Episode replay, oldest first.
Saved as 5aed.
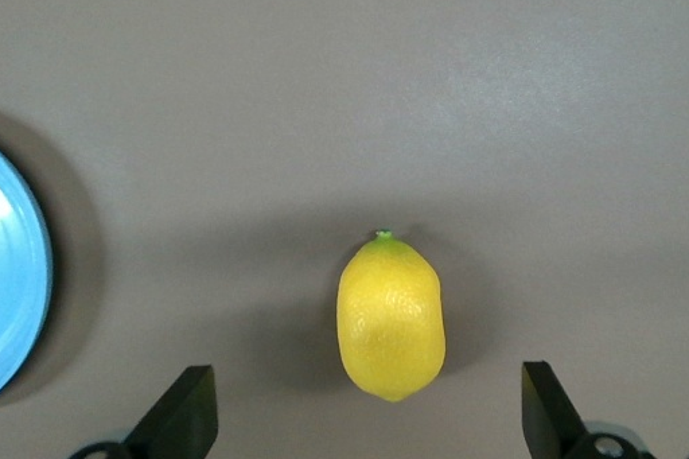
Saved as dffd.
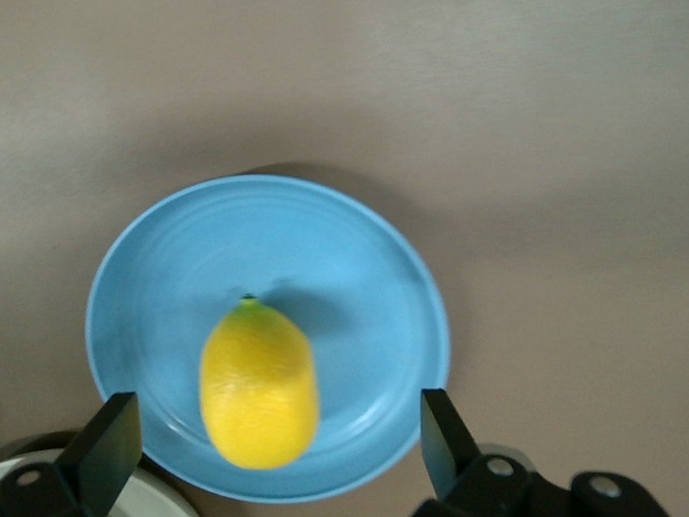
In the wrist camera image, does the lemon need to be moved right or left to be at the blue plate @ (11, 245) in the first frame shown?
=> Left
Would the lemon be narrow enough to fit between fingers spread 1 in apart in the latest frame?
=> Nope
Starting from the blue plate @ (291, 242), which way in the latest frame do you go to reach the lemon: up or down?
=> Down
